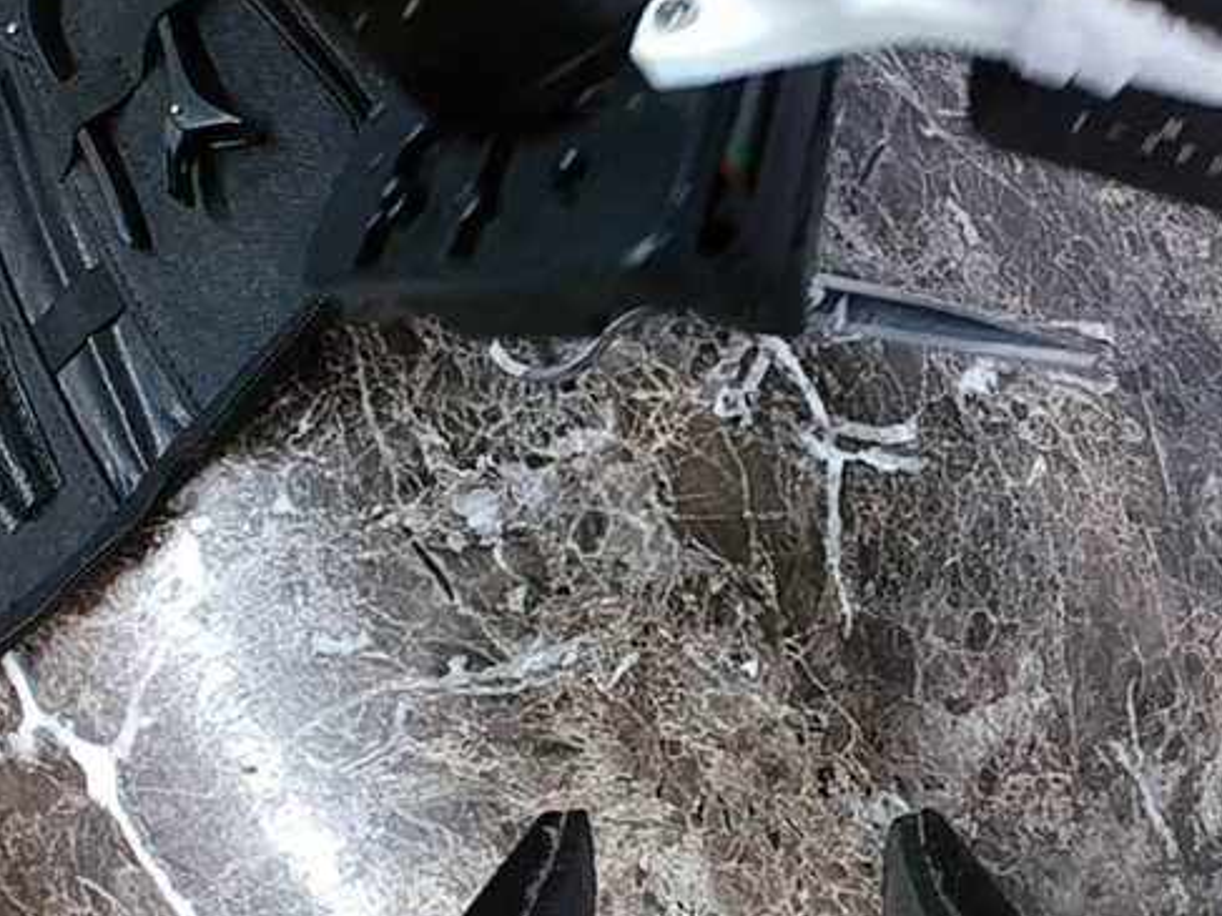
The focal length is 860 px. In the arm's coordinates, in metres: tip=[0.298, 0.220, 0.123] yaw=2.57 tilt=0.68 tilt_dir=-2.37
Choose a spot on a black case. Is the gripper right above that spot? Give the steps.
Black case: at (134, 314)
Where the gripper would land: (659, 725)
Offset right in the picture ≈ -0.144 m
Offset up in the picture ≈ 0.098 m
Picture right, in the arm's axes = (cos(yaw), sin(yaw)) = (cos(2.57), sin(2.57)) = (-0.841, 0.541)
Picture up, in the arm's axes = (-sin(yaw), cos(yaw)) = (-0.541, -0.841)
Move = offset right * picture right + offset up * picture up = -0.144 * (-0.841, 0.541) + 0.098 * (-0.541, -0.841) = (0.068, -0.160) m
Goal = tip + move = (0.298, 0.220) + (0.068, -0.160) = (0.366, 0.060) m
Length of the move = sqrt(0.068^2 + (-0.160)^2) = 0.174 m
Lined up (within 0.02 m)? 0.174 >= 0.02, so no
